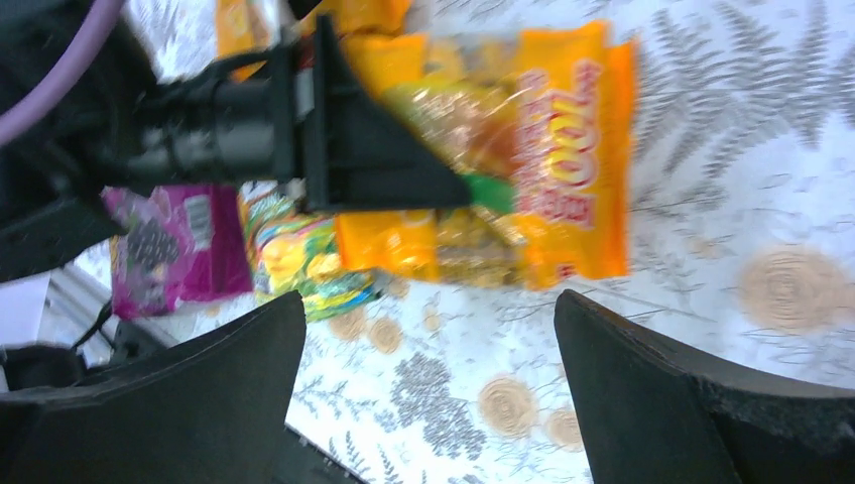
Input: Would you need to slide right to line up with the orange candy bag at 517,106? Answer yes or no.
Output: yes
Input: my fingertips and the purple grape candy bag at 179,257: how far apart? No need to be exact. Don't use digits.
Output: three hundred twelve millimetres
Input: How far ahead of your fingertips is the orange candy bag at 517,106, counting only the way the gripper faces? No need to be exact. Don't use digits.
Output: one hundred ten millimetres
